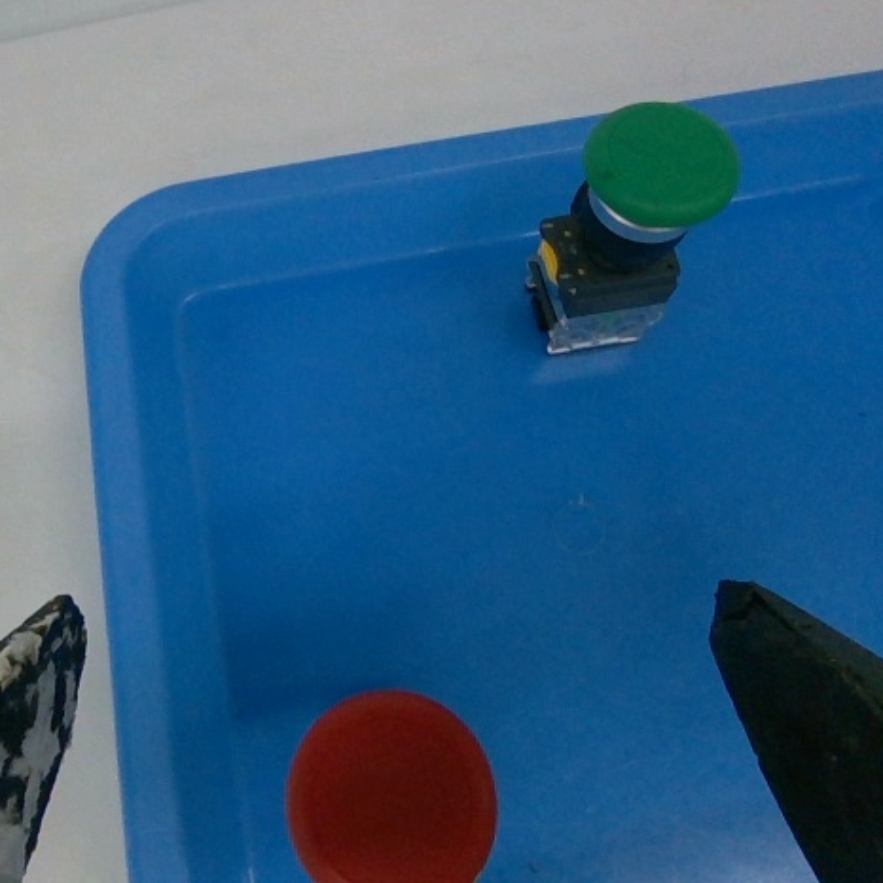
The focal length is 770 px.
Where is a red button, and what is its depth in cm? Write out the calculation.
Pixel: (395, 808)
Endpoints: (288, 786), (495, 786)
Apparent size = 495 - 288 = 207 px
True size ~ 3.6 cm
Distance from the camera = focal length * true size / apparent size = 770 * 3.6 / 207 = 13.4 cm
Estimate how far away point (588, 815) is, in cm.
19.5
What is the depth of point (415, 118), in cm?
28.9
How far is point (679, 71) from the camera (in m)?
0.297
